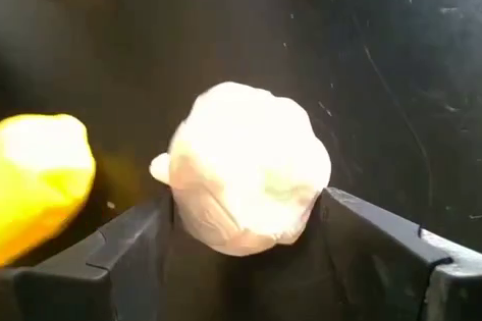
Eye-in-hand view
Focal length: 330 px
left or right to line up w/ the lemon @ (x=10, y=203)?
left
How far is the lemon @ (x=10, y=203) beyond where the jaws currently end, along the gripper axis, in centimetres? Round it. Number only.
2
